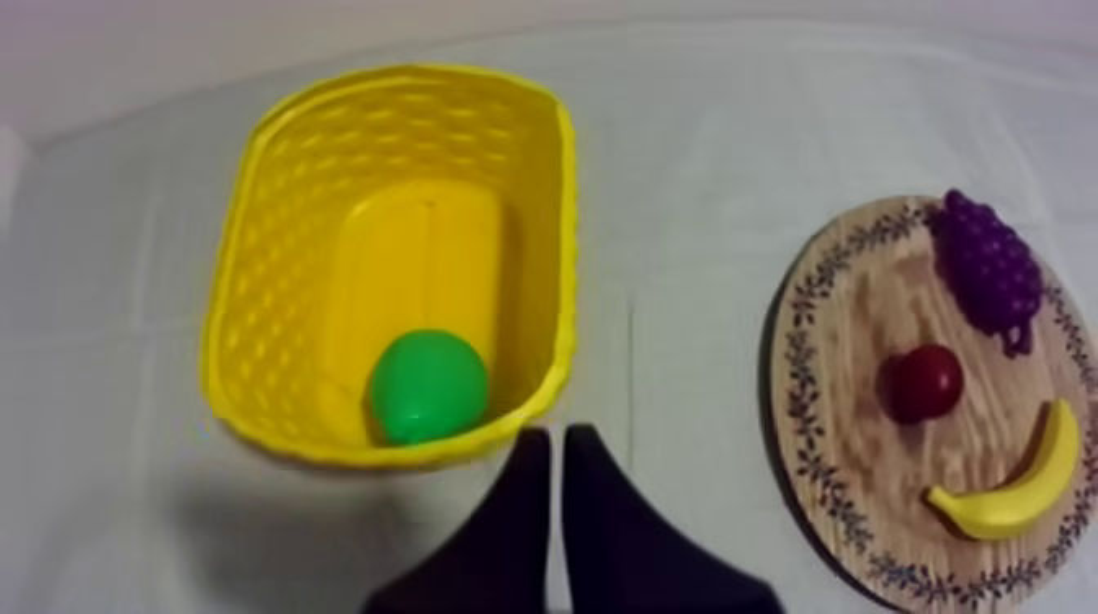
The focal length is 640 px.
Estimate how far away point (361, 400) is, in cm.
39.0
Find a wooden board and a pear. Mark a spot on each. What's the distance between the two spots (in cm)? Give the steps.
Wooden board: pixel (863, 335), depth ≈ 41.2 cm
Pear: pixel (427, 387), depth ≈ 34.5 cm
Difference across the image ≈ 29.3 cm
Depth difference = 41.2 − 34.5 = 6.7 cm
Total distance = √(difference across the image² + depth difference²) = √(29.3² + 6.7²) = 30.1 cm
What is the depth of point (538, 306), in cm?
34.3
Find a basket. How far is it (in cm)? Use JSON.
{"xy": [556, 245], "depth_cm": 32.0}
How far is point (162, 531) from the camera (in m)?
0.357
